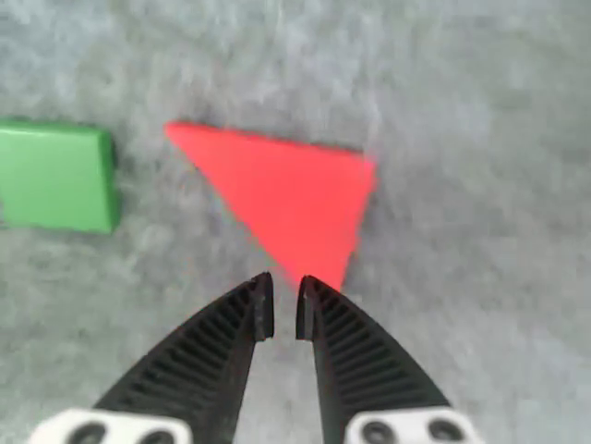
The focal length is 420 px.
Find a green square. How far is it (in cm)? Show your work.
Pixel: (57, 176)
Endpoints: (56, 228), (63, 123)
Size in the image = sqrt((63 - 56)**2 + (228 - 123)**2) = 105 px
Real size ~ 3.6 cm
Distance from the camera = focal length * real size / size in the image = 420 * 3.6 / 105 = 14.4 cm
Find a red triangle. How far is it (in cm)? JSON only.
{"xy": [295, 199], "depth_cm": 15.0}
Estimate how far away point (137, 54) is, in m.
0.13
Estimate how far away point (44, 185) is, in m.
0.14
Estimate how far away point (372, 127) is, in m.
0.14
